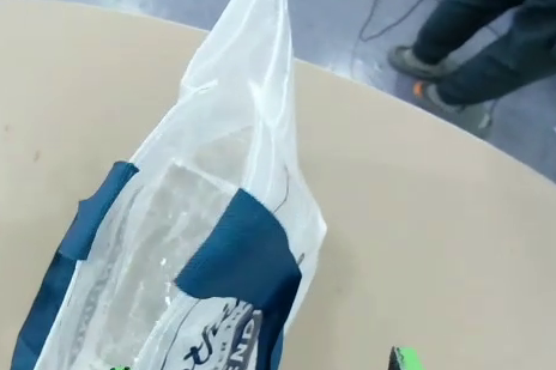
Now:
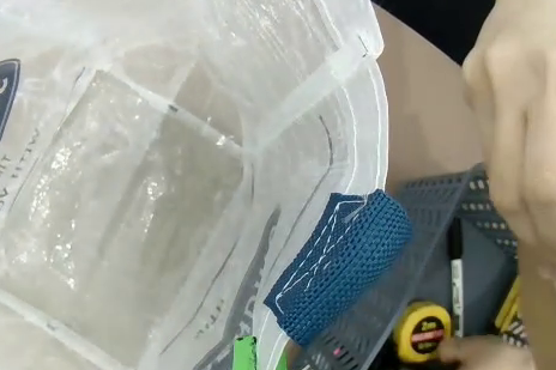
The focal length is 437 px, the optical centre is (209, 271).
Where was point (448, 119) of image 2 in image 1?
[504, 219]
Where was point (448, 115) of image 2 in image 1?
[504, 215]
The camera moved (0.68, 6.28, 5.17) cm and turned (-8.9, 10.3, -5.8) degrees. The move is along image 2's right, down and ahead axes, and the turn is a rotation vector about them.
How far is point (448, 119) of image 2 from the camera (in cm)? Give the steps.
Match in image 1: (504, 219)
Lens distortion: too large to triangulate
Depth by eye ≈ 37.7 cm
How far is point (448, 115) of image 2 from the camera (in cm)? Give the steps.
Match in image 1: (504, 215)
Lens distortion: too large to triangulate
Depth by eye ≈ 37.7 cm
